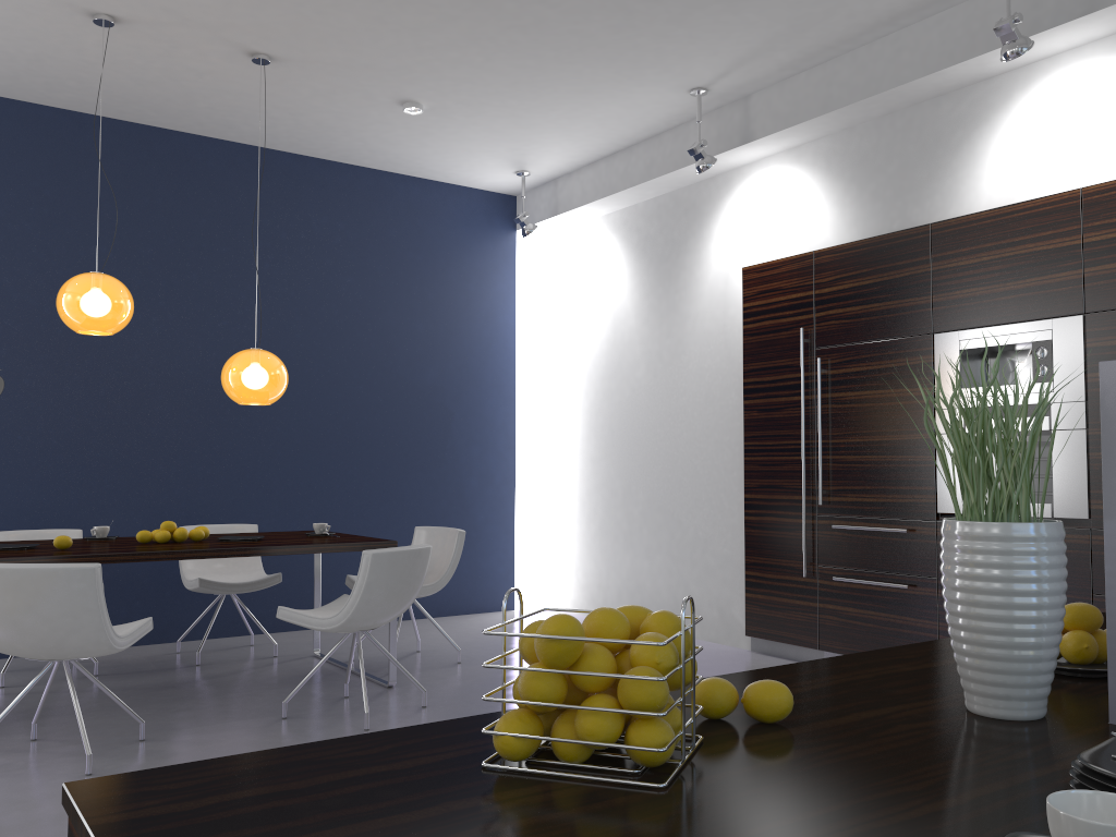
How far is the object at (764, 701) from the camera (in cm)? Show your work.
Opposite edges: (740, 701), (793, 701)
Physical size ≈ 6.5 cm
Apparent size = 793 - 740 = 53 px
Focal length ≈ 970 px
Depth = focal length · physical size / apparent size = 970 · 6.5 / 53 = 119.0 cm
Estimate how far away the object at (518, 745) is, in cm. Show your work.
Opposite edges: (519, 708), (519, 761)
Physical size ≈ 5.6 cm
Apparent size = 761 - 708 = 53 px
Depth = focal length · physical size / apparent size = 970 · 5.6 / 53 = 102.5 cm
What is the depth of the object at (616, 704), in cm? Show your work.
Opposite edges: (591, 694), (623, 734)
Physical size ≈ 5.7 cm
Apparent size = √((623 - 591)² + (734 - 694)²) = 51 px
Depth = focal length · physical size / apparent size = 970 · 5.7 / 51 = 108.4 cm
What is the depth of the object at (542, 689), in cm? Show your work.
Opposite edges: (517, 692), (567, 692)
Physical size ≈ 5.2 cm
Apparent size = 567 - 517 = 50 px
Depth = focal length · physical size / apparent size = 970 · 5.2 / 50 = 100.9 cm
